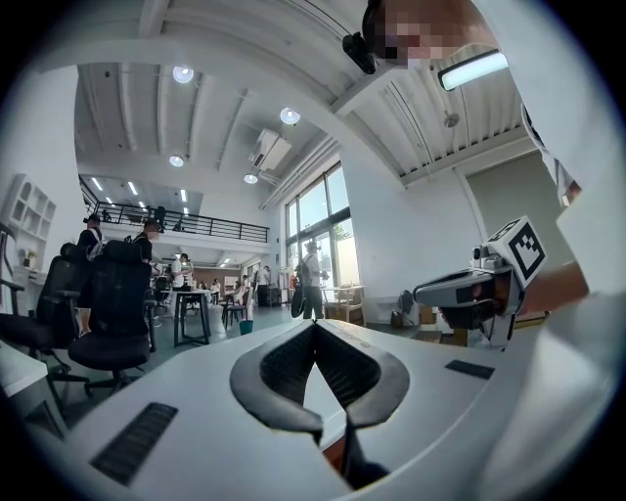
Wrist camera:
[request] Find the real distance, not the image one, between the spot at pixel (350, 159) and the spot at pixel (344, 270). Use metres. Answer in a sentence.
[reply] That's roughly 2.82m.
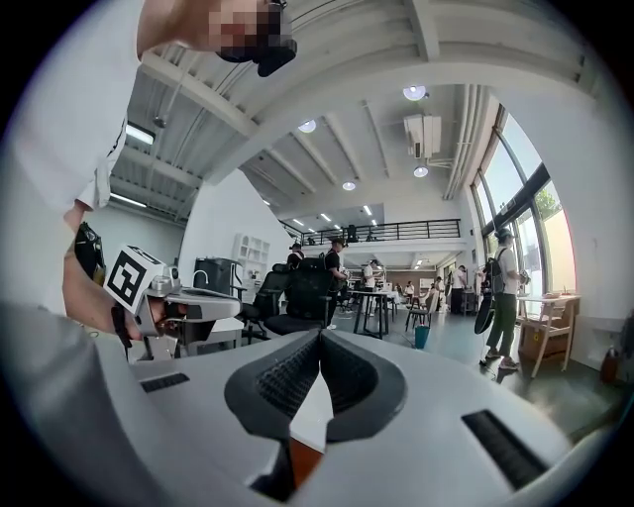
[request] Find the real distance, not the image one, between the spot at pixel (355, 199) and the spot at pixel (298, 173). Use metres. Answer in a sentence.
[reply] That's roughly 2.76m.
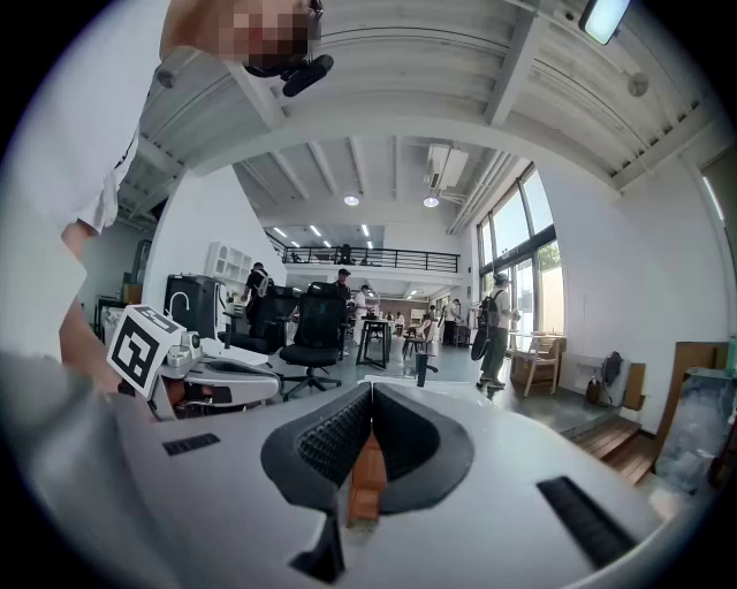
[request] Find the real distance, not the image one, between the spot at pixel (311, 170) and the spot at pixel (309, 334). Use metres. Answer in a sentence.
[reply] That's roughly 6.04m.
